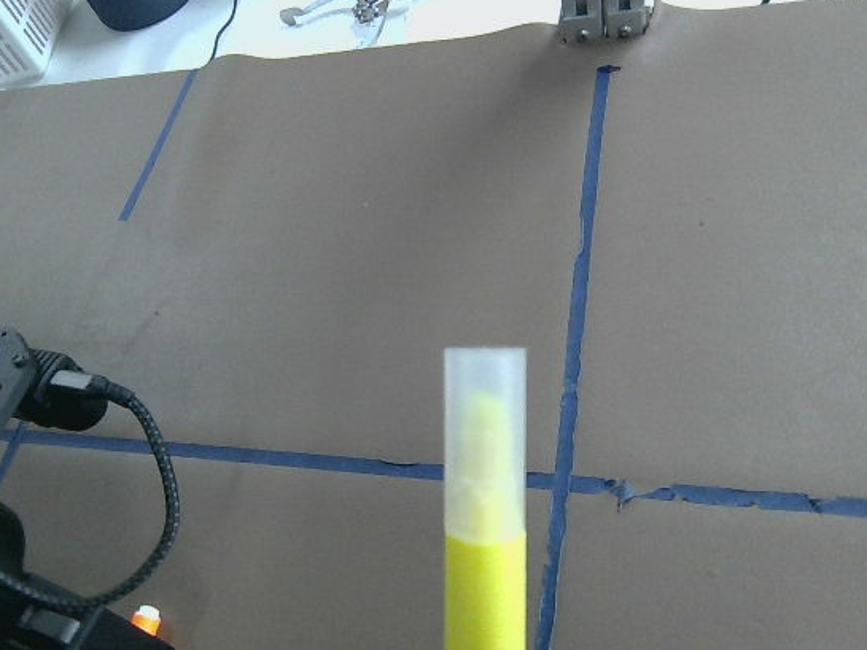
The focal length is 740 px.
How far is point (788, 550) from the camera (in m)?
0.37
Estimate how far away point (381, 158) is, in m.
0.59
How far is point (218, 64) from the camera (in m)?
0.72
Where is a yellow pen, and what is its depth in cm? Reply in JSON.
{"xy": [485, 380], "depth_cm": 13.0}
